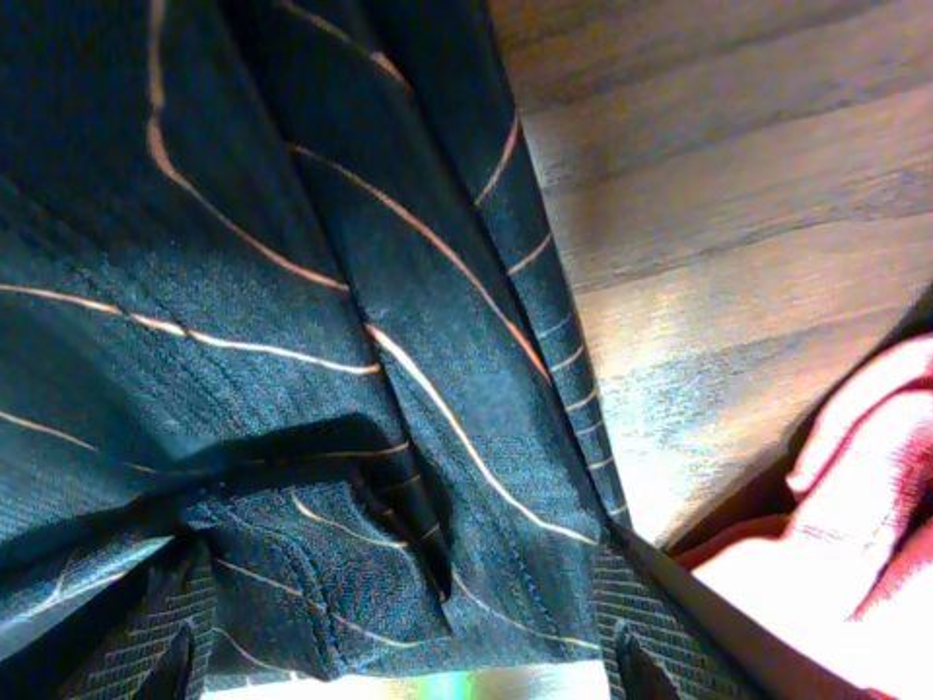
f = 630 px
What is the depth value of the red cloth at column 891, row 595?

About 9.6 cm

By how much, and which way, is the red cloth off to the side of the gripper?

Right by 7.6 cm

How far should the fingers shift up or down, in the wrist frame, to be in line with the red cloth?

Down by 0.4 cm

